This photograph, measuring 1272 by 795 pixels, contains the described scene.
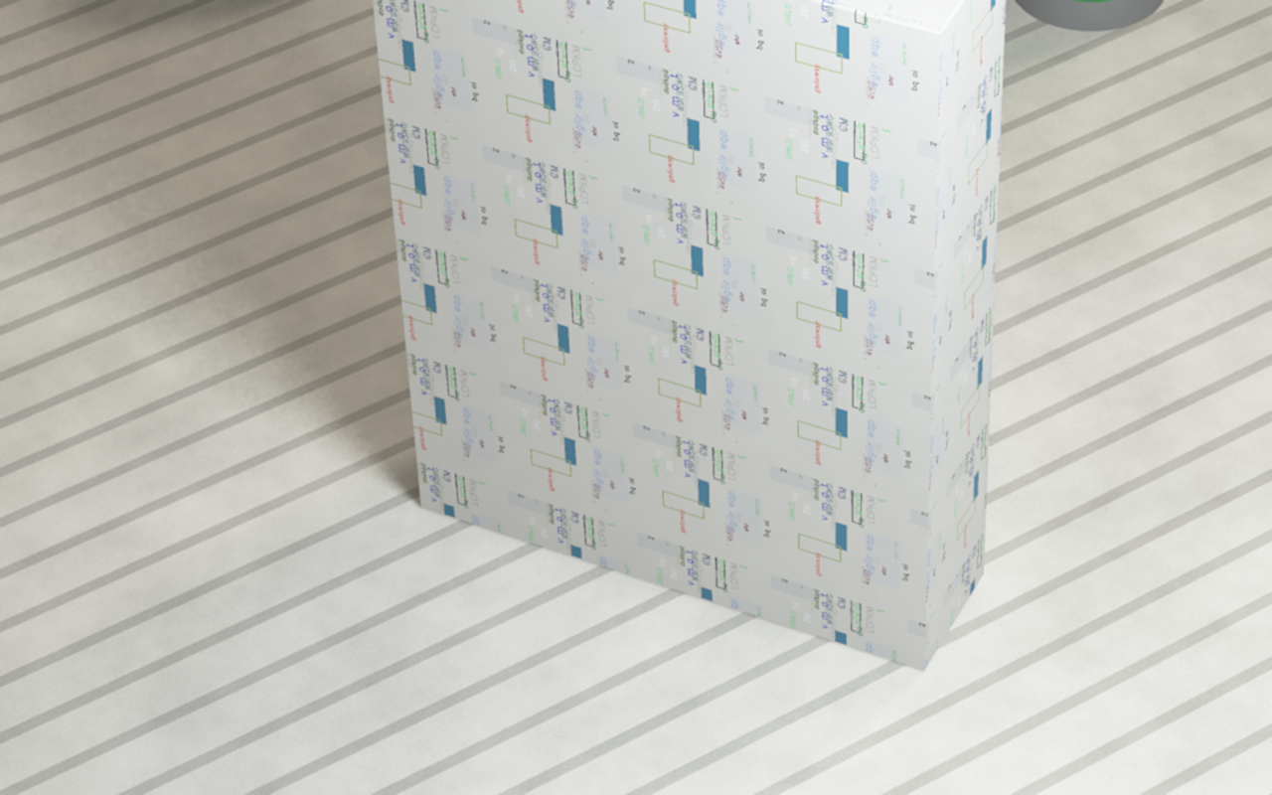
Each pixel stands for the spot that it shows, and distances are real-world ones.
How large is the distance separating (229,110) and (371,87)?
0.060 metres

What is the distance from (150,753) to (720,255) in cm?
26.5

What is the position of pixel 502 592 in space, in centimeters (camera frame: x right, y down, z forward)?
(-4.8, 7.0, 137.1)

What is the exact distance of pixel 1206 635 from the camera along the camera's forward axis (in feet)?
4.407

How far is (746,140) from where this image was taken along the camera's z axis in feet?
3.993

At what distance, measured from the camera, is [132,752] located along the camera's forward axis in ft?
4.324

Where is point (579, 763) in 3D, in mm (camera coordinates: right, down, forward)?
(-19, 125, 1307)

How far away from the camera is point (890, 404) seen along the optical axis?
1261 mm

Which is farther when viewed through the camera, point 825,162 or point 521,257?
point 521,257

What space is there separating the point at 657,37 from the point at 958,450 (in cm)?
18.9

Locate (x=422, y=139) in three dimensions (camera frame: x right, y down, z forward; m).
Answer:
(-0.071, -0.086, 1.285)

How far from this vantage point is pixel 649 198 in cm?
125.3

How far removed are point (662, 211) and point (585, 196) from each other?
0.093 feet

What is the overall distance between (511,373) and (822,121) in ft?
0.621

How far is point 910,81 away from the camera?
1171mm

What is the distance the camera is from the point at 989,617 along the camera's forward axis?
1354 millimetres

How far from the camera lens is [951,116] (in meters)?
1.186

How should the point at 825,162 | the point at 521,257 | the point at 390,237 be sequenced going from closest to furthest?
the point at 825,162
the point at 521,257
the point at 390,237

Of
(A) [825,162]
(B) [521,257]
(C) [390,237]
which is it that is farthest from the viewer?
(C) [390,237]

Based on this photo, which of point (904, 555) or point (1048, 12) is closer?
point (904, 555)

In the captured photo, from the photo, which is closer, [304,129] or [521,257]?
[521,257]

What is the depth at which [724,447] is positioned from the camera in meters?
1.310

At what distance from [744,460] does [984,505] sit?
93 millimetres
